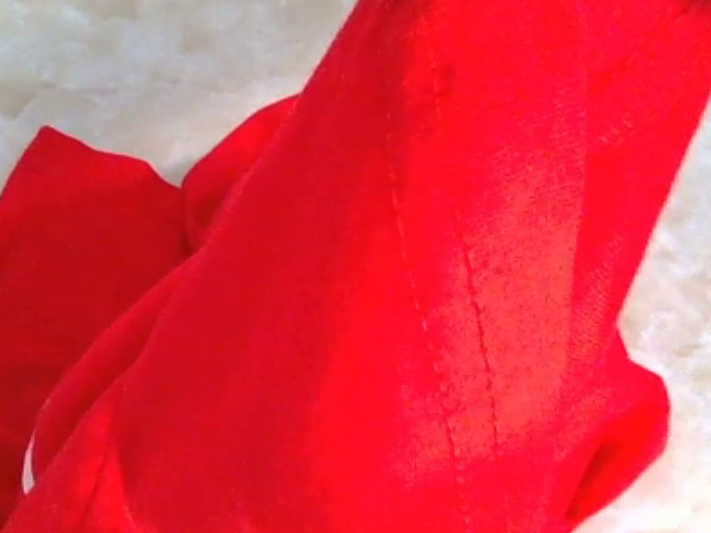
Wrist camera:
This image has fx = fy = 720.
1. Estimate the distance that separates point (15,466) and point (13,275). Measure in mm.
Straight line: 96 millimeters.
2. What's the camera's distance to point (13,275)? Measure in mm.
The depth is 317 millimeters.
3. Point (15,466) or point (328,8), farther from camera?
That's point (328,8).
4. Judging from the image, how far is point (151,117) from point (24,51)? Measure in mm.
About 76 millimeters.
5. Which has the larger depth value, point (533,88) or point (24,51)?
Point (24,51), by depth.
6. Check which of point (151,117) and point (490,179) is farther from the camera.
Point (151,117), by depth.
7. If I drew a straight line from point (328,8) to point (490,179), how long would it be? Measure in mm.
420 millimeters or so.
